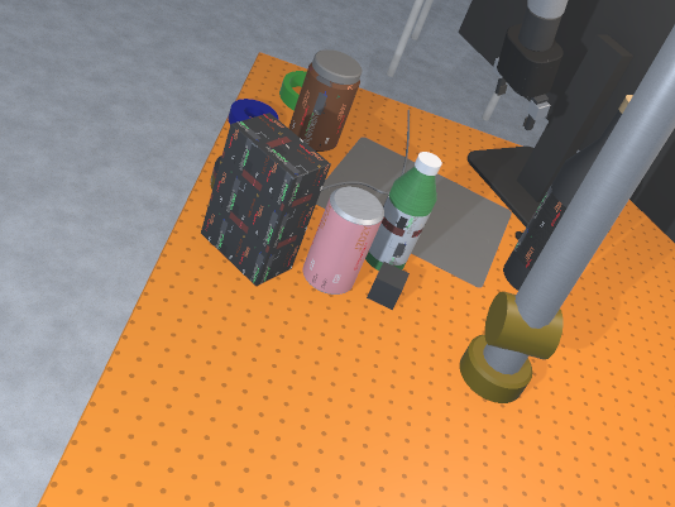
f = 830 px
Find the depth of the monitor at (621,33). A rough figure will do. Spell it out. One thousand one hundred forty-four millimetres.
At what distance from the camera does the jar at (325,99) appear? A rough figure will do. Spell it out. One thousand one hundred fifty-six millimetres.
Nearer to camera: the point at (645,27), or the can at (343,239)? The can at (343,239).
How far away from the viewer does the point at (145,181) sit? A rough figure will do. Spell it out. Two thousand one hundred thirty-five millimetres.
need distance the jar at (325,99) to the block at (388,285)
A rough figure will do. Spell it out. Three hundred eight millimetres.
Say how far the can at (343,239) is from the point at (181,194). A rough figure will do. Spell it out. One thousand two hundred sixty-eight millimetres.
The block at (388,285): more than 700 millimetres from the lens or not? Yes.
